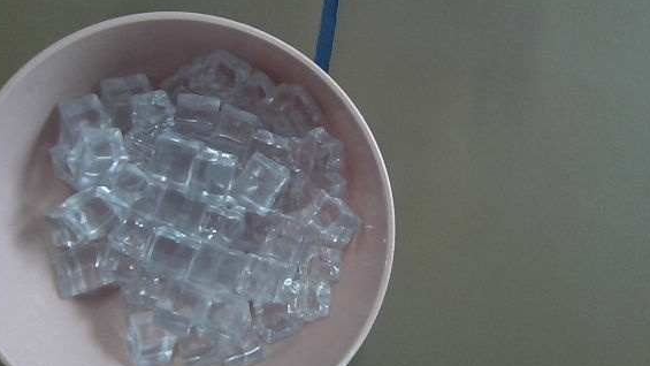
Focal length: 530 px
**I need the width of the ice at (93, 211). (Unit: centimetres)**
2.6

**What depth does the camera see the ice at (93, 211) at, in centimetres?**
27.5

